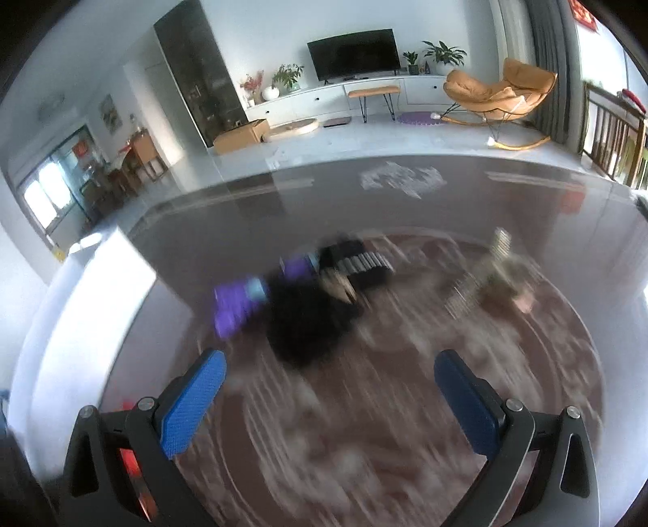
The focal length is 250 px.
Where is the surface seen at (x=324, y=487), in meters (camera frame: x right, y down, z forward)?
(-0.003, 0.135, 0.118)

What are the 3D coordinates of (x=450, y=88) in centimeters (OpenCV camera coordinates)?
(84.3, -131.0, 120.6)

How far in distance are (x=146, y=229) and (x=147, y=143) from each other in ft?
13.204

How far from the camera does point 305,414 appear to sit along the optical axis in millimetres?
155

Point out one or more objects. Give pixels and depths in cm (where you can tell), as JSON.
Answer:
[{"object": "purple toy", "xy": [237, 304], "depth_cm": 21.8}, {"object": "orange lounge chair", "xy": [498, 93]}, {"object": "striped metal clip", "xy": [482, 280], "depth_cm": 18.5}, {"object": "TV cabinet", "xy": [331, 99], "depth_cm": 205.8}]

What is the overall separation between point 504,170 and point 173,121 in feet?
14.376

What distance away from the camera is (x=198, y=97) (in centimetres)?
231.1

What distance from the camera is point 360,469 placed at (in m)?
0.123

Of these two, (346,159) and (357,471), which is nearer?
(357,471)

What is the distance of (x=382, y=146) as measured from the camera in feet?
5.140

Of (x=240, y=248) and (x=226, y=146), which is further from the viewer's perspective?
(x=226, y=146)

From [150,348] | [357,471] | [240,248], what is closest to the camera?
[357,471]

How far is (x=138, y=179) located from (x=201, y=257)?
4.313m

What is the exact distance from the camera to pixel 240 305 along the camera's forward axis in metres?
0.217

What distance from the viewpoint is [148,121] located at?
8.687ft

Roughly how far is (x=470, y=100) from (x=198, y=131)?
132.06 inches

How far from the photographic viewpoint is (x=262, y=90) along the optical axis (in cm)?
222.5

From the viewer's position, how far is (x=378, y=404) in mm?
149
